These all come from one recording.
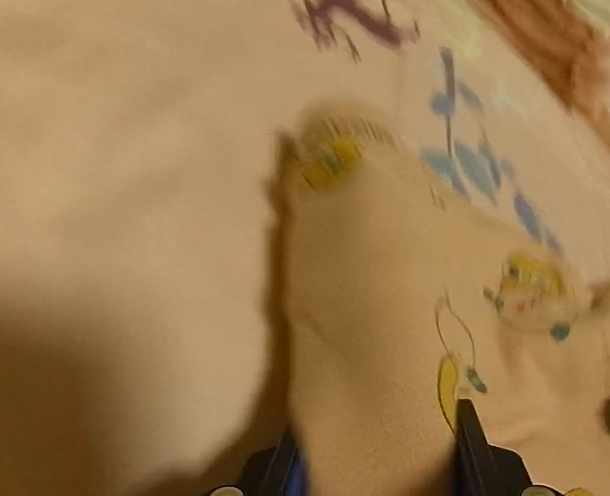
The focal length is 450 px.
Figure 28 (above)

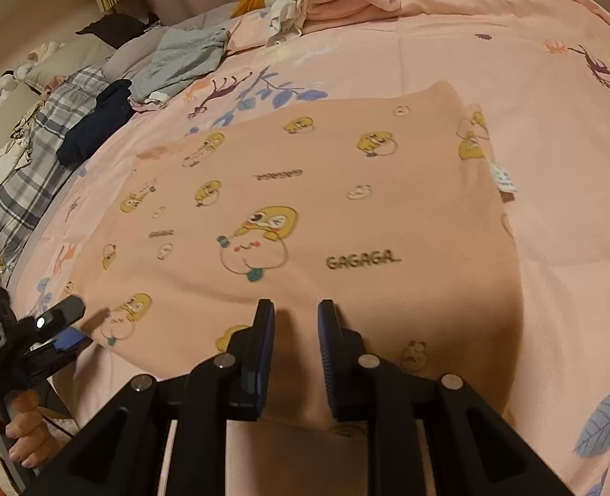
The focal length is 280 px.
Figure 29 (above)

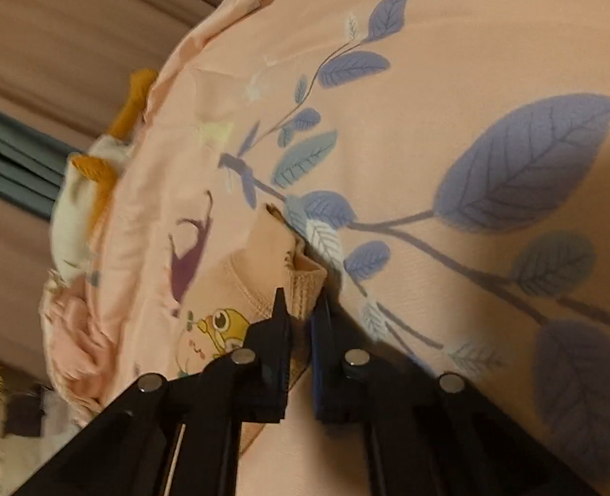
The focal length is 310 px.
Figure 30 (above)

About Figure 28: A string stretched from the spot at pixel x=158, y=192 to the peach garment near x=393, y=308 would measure 8.7 cm.
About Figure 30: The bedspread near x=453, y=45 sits 8.9 cm from the camera.
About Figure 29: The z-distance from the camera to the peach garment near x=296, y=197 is 16.1 cm.
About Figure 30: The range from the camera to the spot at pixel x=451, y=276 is 7.8 cm.
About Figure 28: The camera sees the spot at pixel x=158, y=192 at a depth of 14.6 cm.
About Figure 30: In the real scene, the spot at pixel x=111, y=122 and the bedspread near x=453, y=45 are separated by 127.4 cm, point to point.
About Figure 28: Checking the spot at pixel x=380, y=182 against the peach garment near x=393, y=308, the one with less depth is the peach garment near x=393, y=308.
